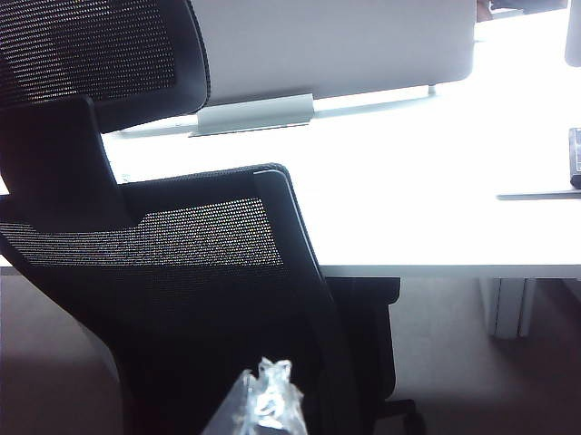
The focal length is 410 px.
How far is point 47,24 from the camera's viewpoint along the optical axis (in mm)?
390

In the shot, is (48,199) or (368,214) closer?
(48,199)

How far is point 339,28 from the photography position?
107.2cm

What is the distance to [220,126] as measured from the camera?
1.23 metres

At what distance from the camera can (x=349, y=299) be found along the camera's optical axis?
71.3 centimetres

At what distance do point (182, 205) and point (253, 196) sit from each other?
0.08 metres

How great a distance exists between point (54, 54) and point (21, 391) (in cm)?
161.8

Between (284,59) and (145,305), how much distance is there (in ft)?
2.65

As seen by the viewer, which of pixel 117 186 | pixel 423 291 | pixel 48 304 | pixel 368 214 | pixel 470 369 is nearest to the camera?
pixel 117 186

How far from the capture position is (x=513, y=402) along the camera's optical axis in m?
1.13

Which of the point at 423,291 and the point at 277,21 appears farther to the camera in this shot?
the point at 423,291

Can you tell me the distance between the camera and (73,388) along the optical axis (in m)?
1.51

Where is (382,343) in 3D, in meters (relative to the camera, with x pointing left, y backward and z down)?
(-0.162, -0.771, 0.239)

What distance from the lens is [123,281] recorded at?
0.56 m

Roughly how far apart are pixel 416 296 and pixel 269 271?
3.710 ft

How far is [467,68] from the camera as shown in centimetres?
107.0

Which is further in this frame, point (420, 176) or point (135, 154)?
point (135, 154)

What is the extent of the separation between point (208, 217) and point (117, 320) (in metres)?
0.30

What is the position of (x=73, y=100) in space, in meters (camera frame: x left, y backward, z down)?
(0.205, -0.382, -0.107)

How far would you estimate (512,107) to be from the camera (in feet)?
3.10

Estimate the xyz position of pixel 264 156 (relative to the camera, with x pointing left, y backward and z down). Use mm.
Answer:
(76, -1001, -146)

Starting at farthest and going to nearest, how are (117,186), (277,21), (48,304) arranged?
(48,304) → (277,21) → (117,186)

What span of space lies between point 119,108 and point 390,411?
3.384 ft
